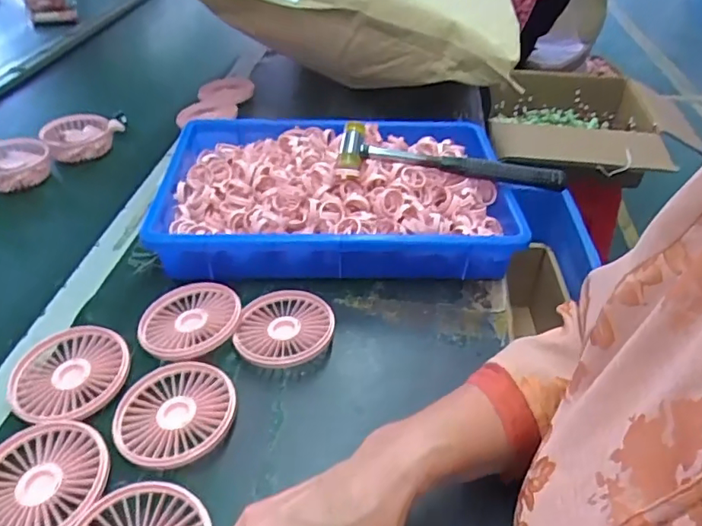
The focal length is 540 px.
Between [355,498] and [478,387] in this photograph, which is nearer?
[355,498]

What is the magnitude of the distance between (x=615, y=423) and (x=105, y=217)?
0.71 m

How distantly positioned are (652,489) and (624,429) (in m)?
0.03

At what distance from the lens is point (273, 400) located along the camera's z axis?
0.43 meters

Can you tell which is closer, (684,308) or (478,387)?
(684,308)

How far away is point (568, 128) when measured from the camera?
1152mm

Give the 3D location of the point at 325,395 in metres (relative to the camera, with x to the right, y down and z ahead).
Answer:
(-0.021, 0.110, 0.449)

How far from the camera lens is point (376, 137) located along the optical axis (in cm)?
66.2

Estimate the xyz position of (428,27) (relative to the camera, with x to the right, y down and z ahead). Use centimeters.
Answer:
(10.0, -30.5, 69.7)

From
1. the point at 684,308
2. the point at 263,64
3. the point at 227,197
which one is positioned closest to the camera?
the point at 684,308

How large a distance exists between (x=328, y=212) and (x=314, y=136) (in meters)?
0.13

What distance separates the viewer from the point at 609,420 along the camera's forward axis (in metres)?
0.24

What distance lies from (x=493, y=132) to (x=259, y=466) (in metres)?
0.91

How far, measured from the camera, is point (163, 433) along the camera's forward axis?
0.40 m

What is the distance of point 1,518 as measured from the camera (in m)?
0.35

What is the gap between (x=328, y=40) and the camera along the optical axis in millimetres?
761

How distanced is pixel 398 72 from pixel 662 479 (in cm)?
65.1

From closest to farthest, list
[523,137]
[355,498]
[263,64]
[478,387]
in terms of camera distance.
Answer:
1. [355,498]
2. [478,387]
3. [263,64]
4. [523,137]

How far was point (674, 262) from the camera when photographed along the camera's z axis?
0.849 feet

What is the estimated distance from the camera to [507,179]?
1.864 ft

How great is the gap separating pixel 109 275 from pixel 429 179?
13.29 inches

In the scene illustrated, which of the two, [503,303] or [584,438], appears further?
[503,303]

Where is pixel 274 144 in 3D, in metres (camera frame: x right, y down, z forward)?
(-0.087, -0.136, 0.617)
